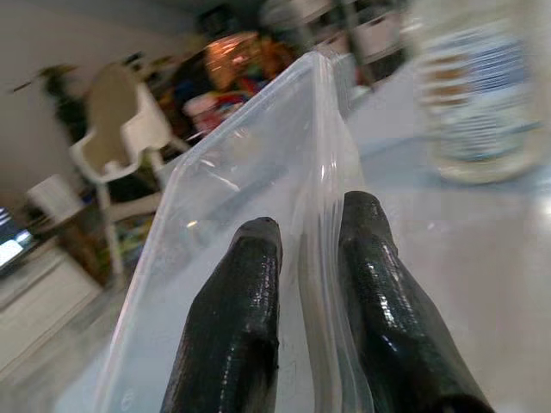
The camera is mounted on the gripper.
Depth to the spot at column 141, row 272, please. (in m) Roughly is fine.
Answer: 0.19
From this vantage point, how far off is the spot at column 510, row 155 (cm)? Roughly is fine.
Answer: 18
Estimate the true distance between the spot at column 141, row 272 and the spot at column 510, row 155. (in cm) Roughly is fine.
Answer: 21
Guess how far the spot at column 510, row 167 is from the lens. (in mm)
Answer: 185
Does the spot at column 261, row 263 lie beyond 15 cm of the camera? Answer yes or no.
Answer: no
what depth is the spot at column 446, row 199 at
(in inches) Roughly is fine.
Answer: 8
